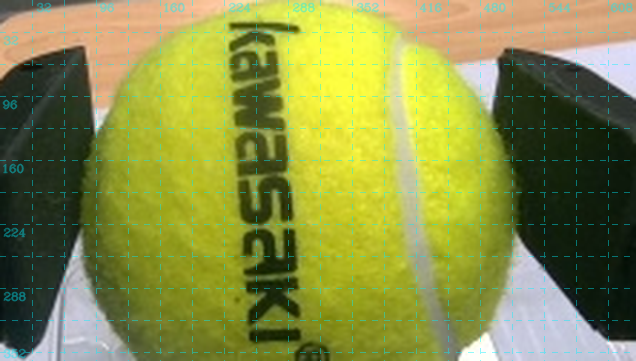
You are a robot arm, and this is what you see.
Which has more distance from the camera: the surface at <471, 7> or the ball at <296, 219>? the surface at <471, 7>
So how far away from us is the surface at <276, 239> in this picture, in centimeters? 6.4 centimeters
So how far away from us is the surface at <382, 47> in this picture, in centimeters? 7.4 centimeters
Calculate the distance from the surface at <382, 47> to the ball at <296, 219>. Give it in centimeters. 2.4 centimeters
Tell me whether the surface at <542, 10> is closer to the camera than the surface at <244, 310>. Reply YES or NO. NO
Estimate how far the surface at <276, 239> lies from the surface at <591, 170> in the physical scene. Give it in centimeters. 4.7 centimeters
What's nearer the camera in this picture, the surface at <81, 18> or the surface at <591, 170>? the surface at <591, 170>
